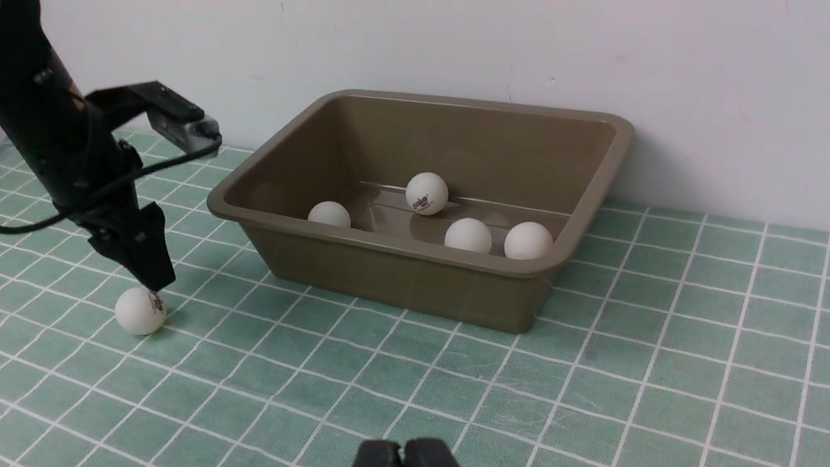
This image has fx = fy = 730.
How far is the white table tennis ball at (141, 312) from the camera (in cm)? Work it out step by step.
Physical span ≈ 4.1 cm
Edge pixels: (118, 300), (162, 324)
Span in pixels = √((162 − 118)² + (324 − 300)²) = 50 px
Depth = focal length × physical span ÷ span in pixels = 730 × 4.1 ÷ 50 = 59.9 cm
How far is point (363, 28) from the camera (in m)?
0.714
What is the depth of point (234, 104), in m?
0.858
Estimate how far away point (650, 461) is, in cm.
46.9
